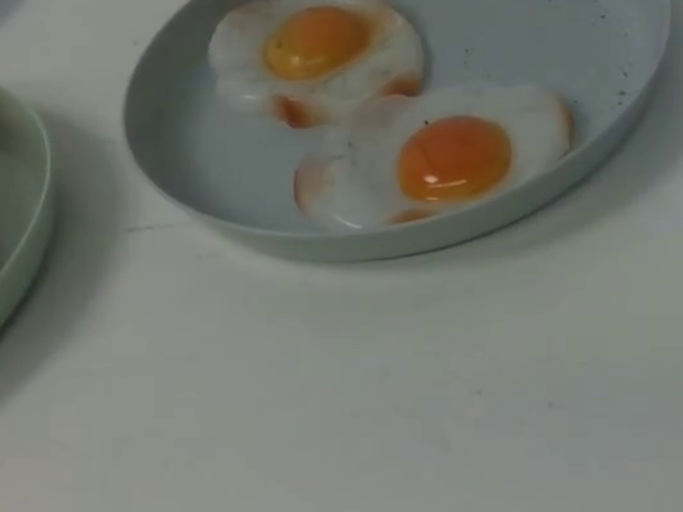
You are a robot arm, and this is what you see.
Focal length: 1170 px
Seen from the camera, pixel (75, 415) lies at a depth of 34.2 centimetres.
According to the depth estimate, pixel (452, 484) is 28.9 centimetres from the camera.
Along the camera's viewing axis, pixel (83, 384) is 35.1 centimetres out.
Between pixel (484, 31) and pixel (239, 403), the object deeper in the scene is pixel (484, 31).
